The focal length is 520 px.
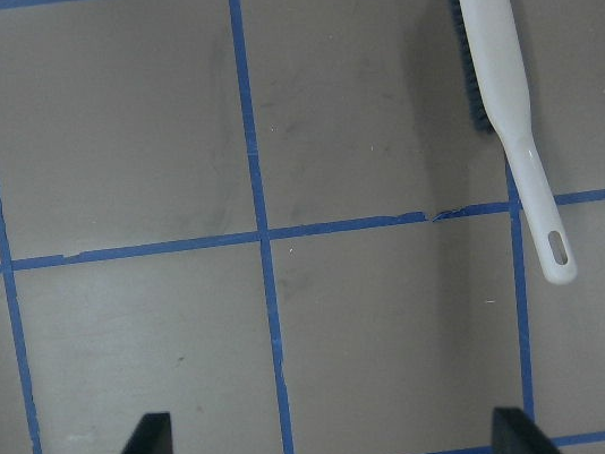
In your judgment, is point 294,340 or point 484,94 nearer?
point 484,94

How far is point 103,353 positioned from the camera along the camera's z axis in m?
0.503

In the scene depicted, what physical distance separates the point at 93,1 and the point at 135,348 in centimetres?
32.5

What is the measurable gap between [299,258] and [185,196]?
4.84 inches

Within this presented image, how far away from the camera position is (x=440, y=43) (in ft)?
1.589

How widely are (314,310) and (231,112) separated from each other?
20.3cm

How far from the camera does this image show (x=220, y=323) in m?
0.503

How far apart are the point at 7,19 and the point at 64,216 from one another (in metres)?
0.186

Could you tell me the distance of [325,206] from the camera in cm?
49.6

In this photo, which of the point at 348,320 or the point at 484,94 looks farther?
the point at 348,320

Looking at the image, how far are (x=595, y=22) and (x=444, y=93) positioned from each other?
0.153 m

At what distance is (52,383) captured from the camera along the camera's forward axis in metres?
0.504

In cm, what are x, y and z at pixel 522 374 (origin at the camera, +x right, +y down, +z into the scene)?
(21.6, 14.4, 51.5)

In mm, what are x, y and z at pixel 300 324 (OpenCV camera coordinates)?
(-2, 94, 505)

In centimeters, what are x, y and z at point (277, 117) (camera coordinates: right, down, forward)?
(-2.4, -10.2, 48.7)

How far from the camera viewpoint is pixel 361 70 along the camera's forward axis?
485 millimetres

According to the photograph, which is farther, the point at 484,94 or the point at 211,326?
the point at 211,326

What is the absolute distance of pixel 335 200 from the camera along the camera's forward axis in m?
0.496

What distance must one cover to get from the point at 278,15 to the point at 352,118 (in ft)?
0.379

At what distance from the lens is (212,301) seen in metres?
0.501

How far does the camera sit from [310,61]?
48.3cm
